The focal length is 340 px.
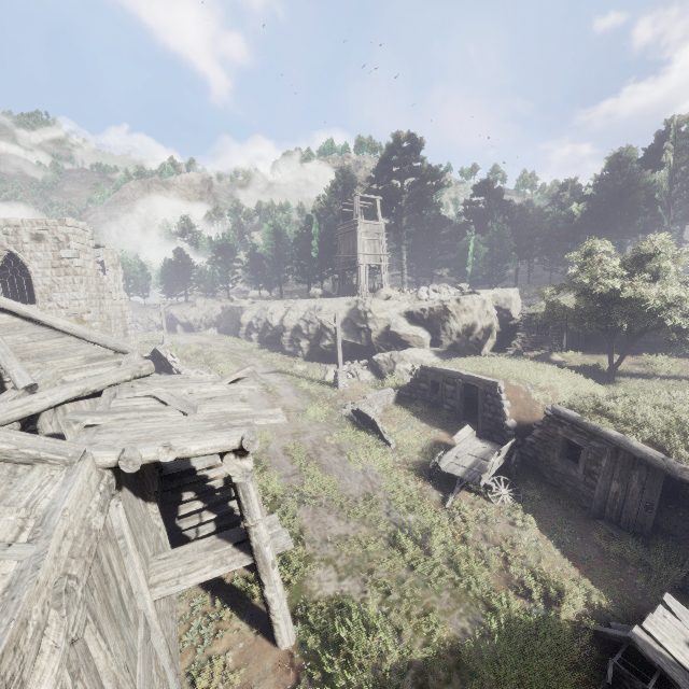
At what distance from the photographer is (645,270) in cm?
1692

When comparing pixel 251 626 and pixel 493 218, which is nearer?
pixel 251 626

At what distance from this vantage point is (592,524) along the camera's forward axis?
10250 millimetres

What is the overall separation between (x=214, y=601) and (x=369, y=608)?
149 inches

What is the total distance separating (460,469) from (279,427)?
8.41 meters

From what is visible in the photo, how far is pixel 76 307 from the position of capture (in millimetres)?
18062

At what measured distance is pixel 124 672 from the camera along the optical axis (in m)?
4.44

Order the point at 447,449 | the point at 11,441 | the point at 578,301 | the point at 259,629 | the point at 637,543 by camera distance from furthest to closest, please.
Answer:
the point at 578,301 > the point at 447,449 > the point at 637,543 > the point at 259,629 > the point at 11,441

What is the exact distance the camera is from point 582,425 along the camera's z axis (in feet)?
36.2

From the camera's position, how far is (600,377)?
1895 centimetres

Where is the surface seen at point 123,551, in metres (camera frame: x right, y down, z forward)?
(-3.56, 3.33, 5.54)

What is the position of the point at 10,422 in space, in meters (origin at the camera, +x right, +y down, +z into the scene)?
(-6.77, 1.58, 6.98)

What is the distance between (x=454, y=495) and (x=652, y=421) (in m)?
6.17

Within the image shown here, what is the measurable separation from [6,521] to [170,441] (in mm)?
2328

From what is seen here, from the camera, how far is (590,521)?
10.6m

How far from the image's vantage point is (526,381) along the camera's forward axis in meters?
15.1

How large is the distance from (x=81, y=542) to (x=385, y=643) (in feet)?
20.3

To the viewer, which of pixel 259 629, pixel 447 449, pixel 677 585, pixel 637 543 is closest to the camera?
pixel 259 629

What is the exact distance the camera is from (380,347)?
964 inches

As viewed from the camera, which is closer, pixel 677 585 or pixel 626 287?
pixel 677 585

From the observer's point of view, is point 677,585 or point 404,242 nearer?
point 677,585

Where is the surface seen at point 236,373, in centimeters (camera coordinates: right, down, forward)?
(-299, 79, 951)

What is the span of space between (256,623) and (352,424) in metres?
9.76
